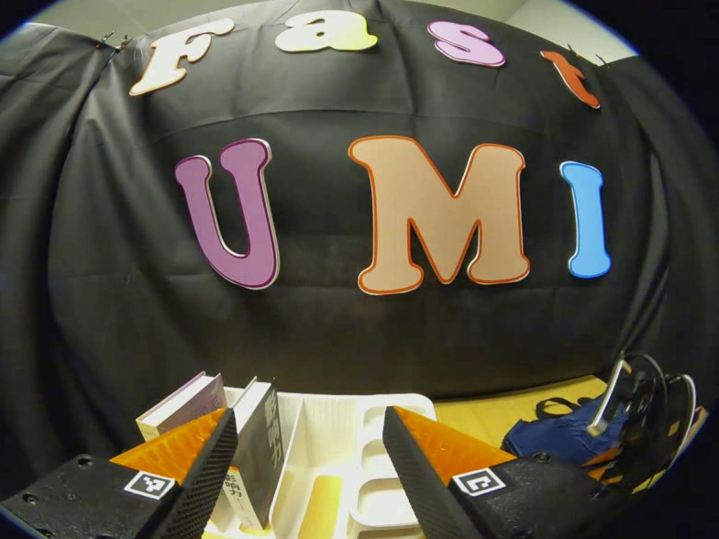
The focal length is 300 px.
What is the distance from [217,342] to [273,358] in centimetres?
13.9

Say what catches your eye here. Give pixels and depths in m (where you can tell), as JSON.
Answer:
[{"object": "bookshelf", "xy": [332, 463], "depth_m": 0.375}, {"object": "schoolbag", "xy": [558, 433]}]

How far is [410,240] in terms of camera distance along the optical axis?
507mm

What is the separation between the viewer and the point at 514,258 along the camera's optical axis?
519 millimetres

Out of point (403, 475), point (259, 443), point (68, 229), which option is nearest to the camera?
point (403, 475)

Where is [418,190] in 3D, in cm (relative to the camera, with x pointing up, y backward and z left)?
(15.7, -49.1, -10.7)

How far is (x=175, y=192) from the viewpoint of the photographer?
53.8 centimetres

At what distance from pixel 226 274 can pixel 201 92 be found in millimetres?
504

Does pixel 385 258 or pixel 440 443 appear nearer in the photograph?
pixel 440 443

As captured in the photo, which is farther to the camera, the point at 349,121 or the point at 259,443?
the point at 349,121

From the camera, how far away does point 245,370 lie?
60.6 cm

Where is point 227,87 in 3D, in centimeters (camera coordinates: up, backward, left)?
(47.6, -49.2, 26.7)

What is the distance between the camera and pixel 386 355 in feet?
1.904

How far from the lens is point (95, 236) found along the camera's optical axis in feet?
1.579

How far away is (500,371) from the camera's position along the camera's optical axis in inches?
22.54

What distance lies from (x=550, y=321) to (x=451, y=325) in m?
0.250

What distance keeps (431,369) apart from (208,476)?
1.895 ft

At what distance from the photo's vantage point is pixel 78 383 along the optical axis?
1.284 ft
